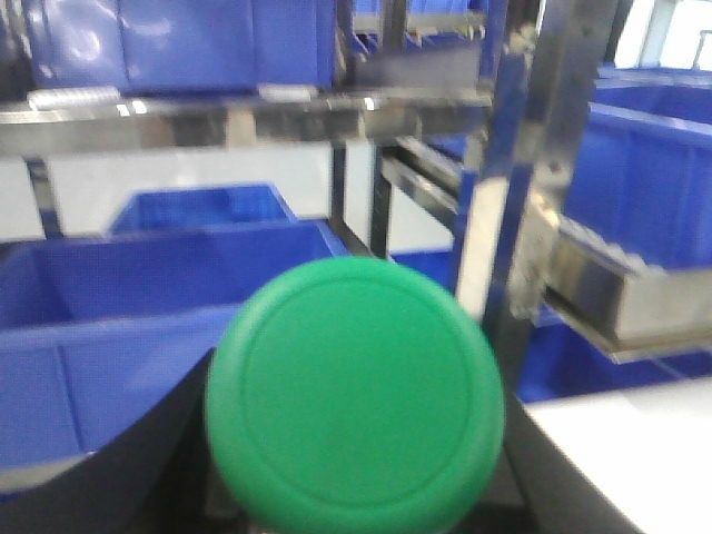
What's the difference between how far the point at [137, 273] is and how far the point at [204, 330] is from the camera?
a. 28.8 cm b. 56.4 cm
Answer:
a
